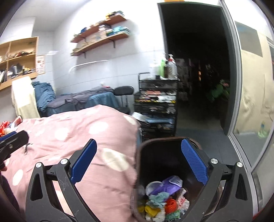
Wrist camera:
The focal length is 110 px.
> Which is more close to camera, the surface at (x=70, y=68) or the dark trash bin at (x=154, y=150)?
the dark trash bin at (x=154, y=150)
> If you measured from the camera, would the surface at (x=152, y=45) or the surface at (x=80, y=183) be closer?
the surface at (x=80, y=183)
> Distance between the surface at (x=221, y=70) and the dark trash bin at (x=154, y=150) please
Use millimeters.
approx. 2869 mm
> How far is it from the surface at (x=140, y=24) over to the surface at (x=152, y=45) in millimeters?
approx. 400 mm
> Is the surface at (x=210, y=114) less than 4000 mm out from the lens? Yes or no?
yes
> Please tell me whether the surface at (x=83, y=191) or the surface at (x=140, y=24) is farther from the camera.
the surface at (x=140, y=24)
